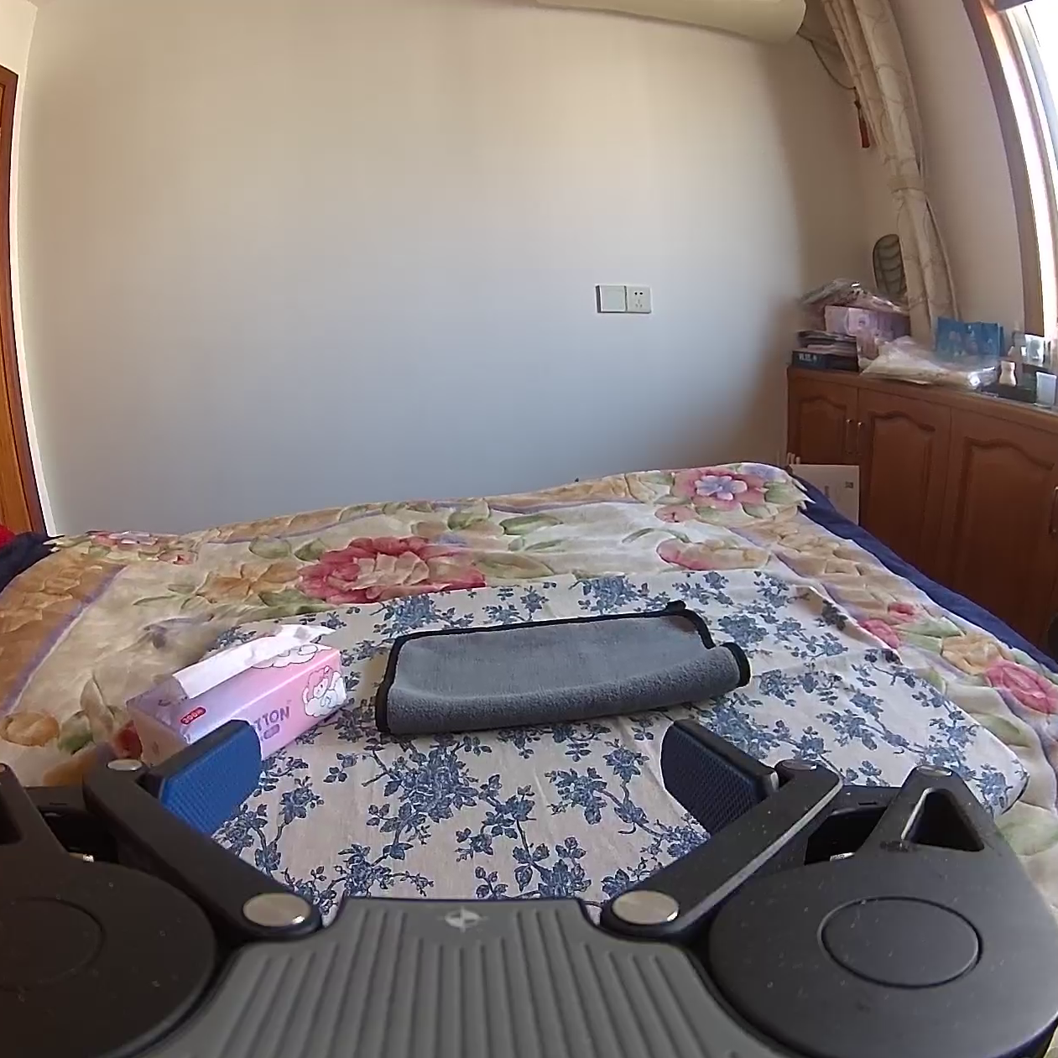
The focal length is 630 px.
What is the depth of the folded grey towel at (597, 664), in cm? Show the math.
Real size ≈ 29.7 cm
Opposite edges: (377, 691), (740, 648)
Apparent size = √((740 - 377)² + (691 - 648)²) = 366 px
Depth = focal length · real size / apparent size = 630 · 29.7 / 366 = 51.1 cm
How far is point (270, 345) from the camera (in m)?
1.717
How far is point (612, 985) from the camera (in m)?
0.049
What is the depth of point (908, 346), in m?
1.358
